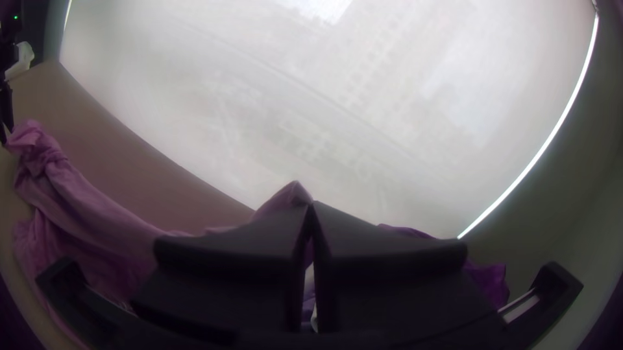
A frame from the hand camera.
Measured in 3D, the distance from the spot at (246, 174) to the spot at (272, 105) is 20.1 cm.
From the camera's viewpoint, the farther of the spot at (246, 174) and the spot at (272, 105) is the spot at (246, 174).
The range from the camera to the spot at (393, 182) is 53.6 cm.
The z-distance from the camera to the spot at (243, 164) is 55.4 cm.
